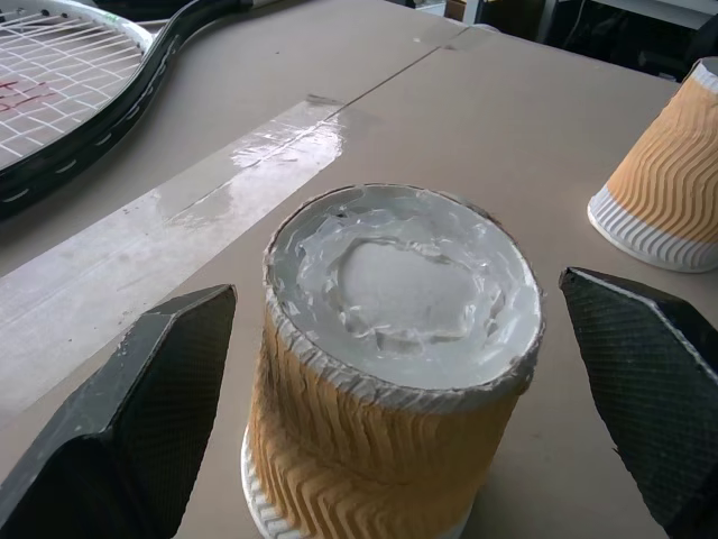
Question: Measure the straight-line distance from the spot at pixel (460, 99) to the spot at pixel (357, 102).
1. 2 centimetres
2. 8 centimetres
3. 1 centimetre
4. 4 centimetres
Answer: 2

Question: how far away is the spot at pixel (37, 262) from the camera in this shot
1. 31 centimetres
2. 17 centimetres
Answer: 2

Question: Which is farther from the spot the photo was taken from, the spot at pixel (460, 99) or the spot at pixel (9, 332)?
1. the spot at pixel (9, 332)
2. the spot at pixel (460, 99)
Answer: 2

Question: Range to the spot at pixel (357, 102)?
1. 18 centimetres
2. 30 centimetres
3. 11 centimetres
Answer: 2

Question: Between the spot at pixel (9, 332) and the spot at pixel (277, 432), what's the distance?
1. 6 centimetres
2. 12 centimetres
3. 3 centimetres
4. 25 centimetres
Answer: 2

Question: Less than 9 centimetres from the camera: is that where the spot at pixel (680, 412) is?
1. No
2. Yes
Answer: 2

